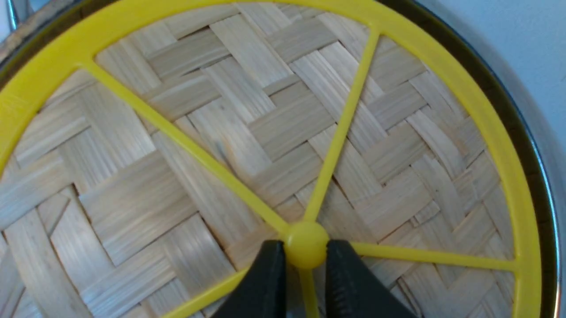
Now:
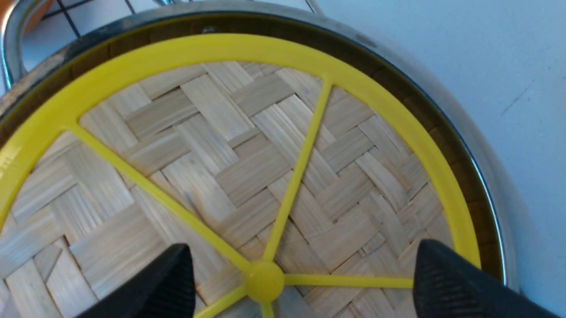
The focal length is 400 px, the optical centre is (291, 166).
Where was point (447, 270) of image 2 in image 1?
on the gripper
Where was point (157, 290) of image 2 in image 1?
on the gripper
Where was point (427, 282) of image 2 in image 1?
on the gripper
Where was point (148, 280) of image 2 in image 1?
on the gripper
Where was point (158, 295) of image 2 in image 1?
on the gripper
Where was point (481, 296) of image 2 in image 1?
on the gripper
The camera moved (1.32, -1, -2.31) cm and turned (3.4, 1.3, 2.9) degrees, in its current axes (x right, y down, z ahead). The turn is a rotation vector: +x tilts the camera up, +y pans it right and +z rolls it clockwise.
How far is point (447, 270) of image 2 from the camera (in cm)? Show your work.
In image 1: it moves with the camera, so can't triangulate
Depth by eye ≈ 9.7 cm
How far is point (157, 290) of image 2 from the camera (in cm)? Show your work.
In image 1: it moves with the camera, so can't triangulate
Depth by eye ≈ 8.9 cm
